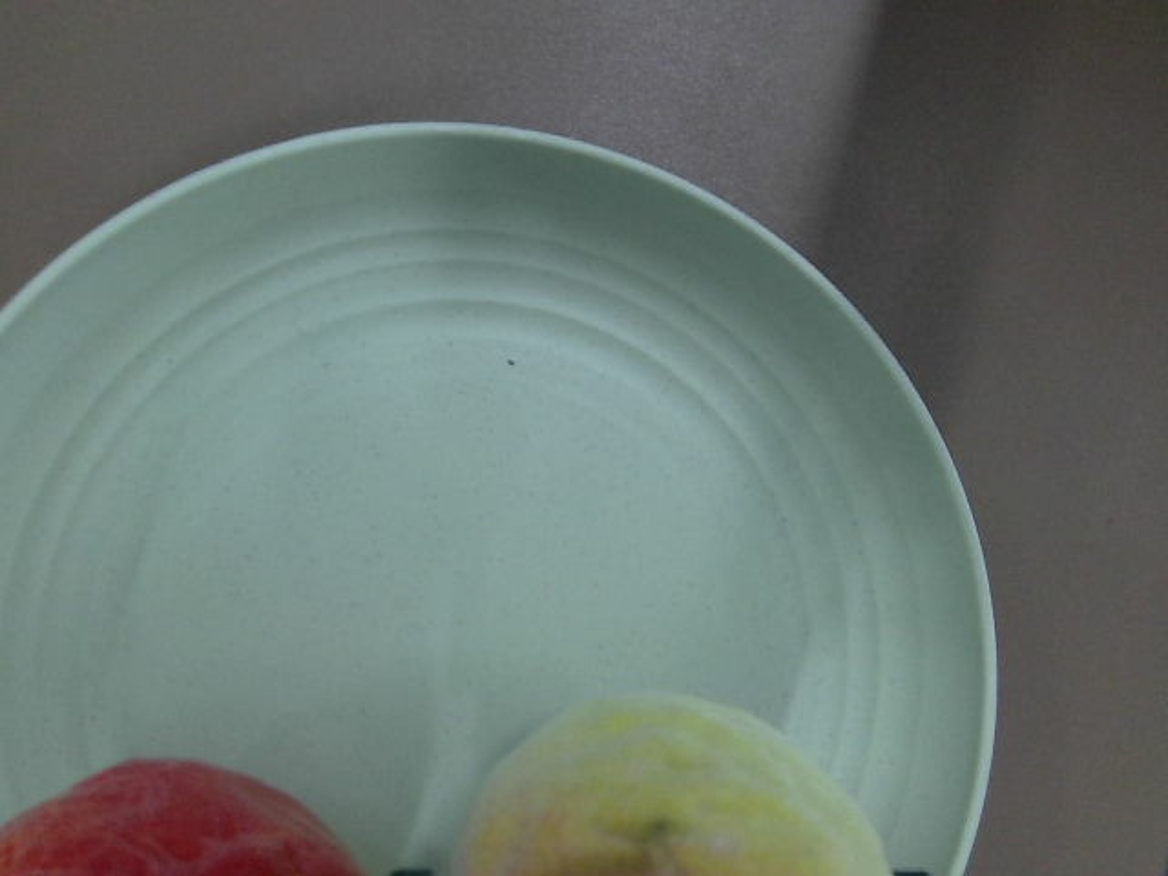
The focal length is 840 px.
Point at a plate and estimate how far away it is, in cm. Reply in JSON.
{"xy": [420, 437], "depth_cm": 19.4}
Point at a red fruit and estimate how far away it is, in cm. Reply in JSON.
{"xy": [79, 829], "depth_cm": 14.3}
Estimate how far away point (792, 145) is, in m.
0.21
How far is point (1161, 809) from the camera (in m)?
0.22
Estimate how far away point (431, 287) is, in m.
0.19
